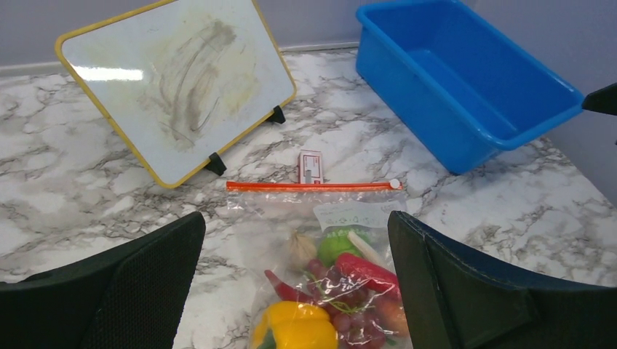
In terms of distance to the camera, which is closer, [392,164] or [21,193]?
[21,193]

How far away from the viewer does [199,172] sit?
475 millimetres

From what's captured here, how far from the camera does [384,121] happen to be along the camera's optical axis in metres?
0.626

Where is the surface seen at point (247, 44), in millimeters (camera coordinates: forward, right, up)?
(504, -102, 215)

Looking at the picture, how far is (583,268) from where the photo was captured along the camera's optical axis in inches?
20.45

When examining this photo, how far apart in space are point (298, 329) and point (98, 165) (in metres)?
0.364

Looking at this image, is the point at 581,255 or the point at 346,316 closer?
the point at 346,316

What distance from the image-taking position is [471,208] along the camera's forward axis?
1.786ft

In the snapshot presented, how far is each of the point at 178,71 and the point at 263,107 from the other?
0.142m

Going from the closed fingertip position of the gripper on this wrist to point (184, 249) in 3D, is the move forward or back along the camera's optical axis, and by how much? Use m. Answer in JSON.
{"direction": "back", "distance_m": 0.025}

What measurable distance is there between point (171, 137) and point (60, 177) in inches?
6.48

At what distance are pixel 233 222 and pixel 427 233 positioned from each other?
0.363 meters

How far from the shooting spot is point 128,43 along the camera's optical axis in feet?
1.260

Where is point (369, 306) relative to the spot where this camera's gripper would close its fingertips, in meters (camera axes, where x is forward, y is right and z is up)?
(0.191, 0.071, -0.120)

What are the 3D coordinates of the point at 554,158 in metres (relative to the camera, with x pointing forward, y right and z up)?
(0.671, 0.522, 0.044)

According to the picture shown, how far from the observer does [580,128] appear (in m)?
0.672

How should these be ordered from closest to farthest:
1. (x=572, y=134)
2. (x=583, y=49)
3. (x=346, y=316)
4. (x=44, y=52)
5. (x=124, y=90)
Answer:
(x=346, y=316), (x=124, y=90), (x=44, y=52), (x=583, y=49), (x=572, y=134)

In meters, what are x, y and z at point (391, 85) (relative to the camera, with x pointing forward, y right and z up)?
(0.611, 0.156, 0.181)

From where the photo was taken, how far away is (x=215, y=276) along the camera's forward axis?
1.300 ft

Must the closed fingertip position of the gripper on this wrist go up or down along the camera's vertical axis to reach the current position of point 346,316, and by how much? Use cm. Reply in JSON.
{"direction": "down", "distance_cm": 13.0}

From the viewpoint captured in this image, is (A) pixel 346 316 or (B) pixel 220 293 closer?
(A) pixel 346 316

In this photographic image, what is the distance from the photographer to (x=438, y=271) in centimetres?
9.7

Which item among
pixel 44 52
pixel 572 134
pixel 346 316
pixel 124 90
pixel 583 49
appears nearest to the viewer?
pixel 346 316

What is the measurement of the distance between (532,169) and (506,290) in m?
0.703

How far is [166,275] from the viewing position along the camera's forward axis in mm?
109

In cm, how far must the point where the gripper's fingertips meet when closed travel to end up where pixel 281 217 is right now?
31.4

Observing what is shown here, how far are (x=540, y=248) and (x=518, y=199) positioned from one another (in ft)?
0.312
